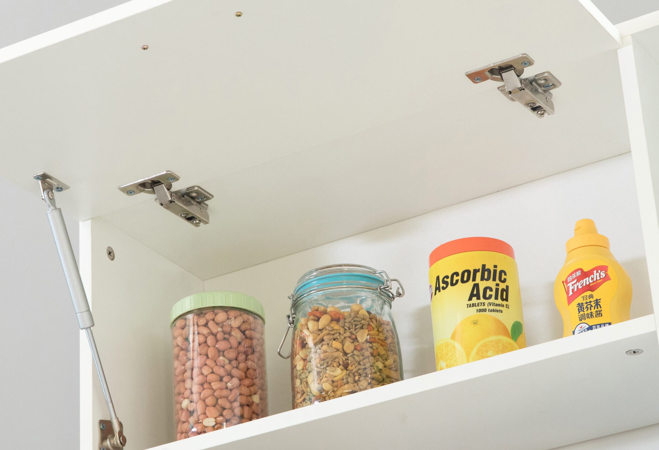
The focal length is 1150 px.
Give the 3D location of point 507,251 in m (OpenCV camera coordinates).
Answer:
(0.20, 0.03, 1.30)

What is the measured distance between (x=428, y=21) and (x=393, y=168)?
32 cm

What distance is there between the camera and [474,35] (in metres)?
1.17

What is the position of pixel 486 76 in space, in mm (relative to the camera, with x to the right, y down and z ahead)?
(172, -163, 1250)

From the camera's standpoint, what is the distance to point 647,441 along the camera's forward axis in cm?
129

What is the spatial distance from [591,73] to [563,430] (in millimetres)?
405

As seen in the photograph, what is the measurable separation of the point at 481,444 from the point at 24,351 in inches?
37.9

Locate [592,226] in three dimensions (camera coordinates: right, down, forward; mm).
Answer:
(291, 2, 1259)

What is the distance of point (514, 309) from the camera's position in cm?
128

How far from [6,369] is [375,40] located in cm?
110

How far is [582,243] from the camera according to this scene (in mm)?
1244

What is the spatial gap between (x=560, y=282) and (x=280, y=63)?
387 millimetres

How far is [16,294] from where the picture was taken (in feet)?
6.68

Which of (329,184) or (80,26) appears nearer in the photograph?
(80,26)

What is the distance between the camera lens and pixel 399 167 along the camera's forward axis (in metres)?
1.43

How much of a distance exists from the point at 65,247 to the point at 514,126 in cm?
54

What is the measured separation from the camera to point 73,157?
133cm

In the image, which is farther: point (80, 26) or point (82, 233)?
point (82, 233)

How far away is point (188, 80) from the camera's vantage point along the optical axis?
47.7 inches

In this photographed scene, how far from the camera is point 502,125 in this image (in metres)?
1.35
